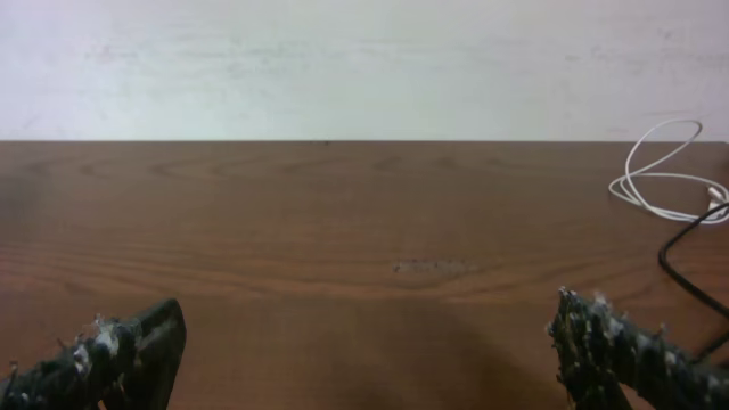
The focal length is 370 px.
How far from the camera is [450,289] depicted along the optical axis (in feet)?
1.086

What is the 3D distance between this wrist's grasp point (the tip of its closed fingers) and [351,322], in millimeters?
217

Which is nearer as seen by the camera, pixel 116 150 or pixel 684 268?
pixel 684 268

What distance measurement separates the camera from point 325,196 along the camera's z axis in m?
0.471

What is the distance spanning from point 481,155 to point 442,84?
123 millimetres

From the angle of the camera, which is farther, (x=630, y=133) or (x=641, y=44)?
(x=630, y=133)

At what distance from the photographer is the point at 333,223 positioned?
0.420m

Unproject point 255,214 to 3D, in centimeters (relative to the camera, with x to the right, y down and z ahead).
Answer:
(-12.5, 1.3, 43.9)

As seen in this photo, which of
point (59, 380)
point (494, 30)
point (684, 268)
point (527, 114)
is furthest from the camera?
point (527, 114)

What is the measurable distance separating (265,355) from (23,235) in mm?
346

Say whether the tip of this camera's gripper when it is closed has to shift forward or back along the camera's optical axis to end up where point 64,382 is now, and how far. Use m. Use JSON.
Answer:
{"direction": "back", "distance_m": 0.031}

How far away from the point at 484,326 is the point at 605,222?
8.75 inches

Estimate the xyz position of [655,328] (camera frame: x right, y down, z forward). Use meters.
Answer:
(0.234, 0.099, 0.291)

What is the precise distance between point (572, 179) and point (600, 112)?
163 millimetres

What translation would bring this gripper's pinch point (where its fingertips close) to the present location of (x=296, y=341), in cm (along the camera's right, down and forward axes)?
(-5.0, 7.3, 19.4)

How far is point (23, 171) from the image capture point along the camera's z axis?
548 mm

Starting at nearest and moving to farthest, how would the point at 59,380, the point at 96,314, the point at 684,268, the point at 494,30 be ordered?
1. the point at 59,380
2. the point at 96,314
3. the point at 684,268
4. the point at 494,30

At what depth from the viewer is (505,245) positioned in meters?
0.382

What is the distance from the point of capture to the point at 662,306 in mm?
308

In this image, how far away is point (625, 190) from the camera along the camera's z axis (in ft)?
1.524

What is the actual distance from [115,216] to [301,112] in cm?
30.1

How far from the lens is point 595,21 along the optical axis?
50.9cm

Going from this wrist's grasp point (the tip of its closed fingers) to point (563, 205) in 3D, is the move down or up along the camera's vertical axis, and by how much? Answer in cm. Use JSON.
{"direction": "up", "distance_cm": 3.2}

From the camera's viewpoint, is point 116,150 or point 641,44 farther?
point 116,150

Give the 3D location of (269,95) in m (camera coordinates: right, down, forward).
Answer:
(-0.145, -0.171, 0.584)

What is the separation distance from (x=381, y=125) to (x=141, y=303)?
0.418 metres

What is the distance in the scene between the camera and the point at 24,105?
61.4 centimetres
